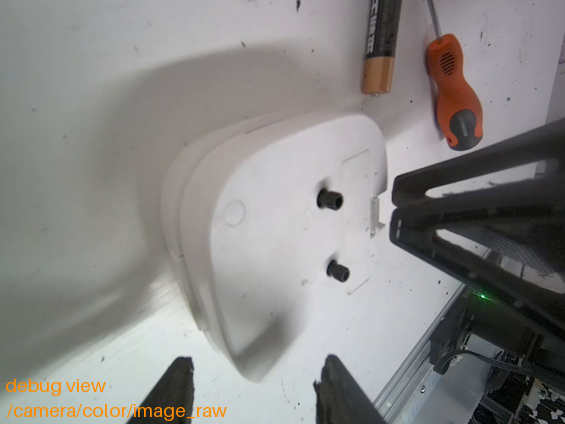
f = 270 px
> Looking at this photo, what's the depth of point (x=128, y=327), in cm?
9.9 centimetres
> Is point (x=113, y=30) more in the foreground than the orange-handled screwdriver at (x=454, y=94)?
yes
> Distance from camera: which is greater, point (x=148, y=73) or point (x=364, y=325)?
point (x=364, y=325)
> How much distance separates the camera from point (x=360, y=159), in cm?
10.5 centimetres
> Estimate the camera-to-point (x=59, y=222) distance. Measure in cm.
7.6 centimetres
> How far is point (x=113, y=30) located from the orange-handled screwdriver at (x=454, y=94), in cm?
20.9 centimetres
